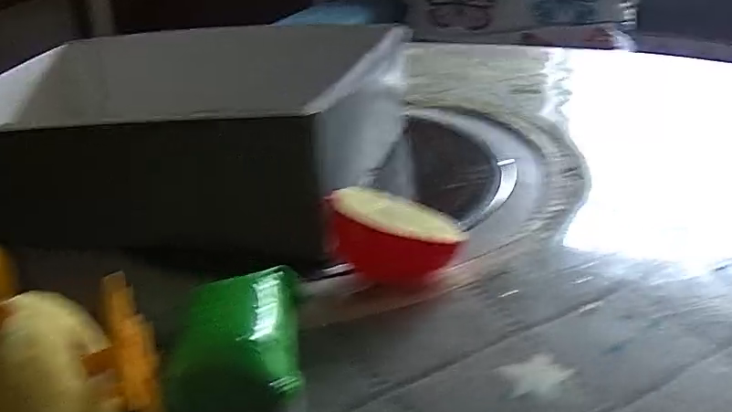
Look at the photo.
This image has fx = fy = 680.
Along the image's vertical axis, the green packet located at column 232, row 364 is displaced from the red half-apple toy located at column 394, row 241 in this direction: down.
The direction the green packet must move sideways to be horizontally centred in the image is right.
The horizontal direction the green packet must move in the image to reach the red half-apple toy is right.
